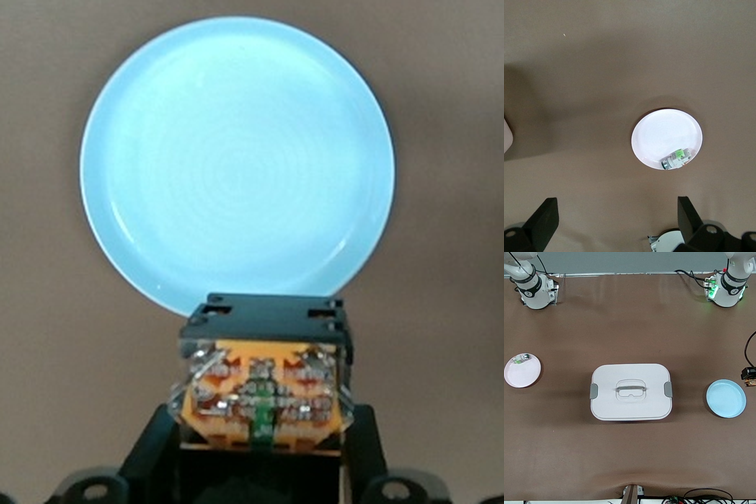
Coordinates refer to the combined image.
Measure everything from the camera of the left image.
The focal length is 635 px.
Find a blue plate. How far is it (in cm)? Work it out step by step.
Pixel: (239, 167)
Edges: (81, 182), (390, 140)
Size in the image = sqrt((390 - 81)**2 + (182 - 140)**2) = 312 px
True size ~ 18.6 cm
Depth = focal length * true size / size in the image = 635 * 18.6 / 312 = 37.9 cm
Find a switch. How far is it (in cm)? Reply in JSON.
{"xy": [263, 392], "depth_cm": 13.0}
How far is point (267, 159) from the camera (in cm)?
38.7
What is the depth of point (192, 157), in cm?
38.4
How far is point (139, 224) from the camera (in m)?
0.392
